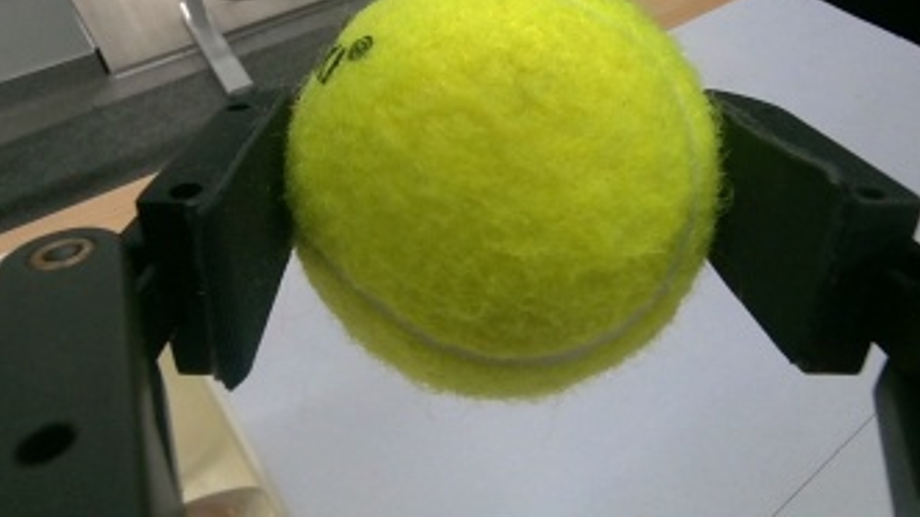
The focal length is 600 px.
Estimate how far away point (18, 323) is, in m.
0.061
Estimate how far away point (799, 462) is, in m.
0.280
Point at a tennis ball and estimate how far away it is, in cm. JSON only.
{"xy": [501, 170], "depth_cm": 8.3}
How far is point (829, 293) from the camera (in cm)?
8.0
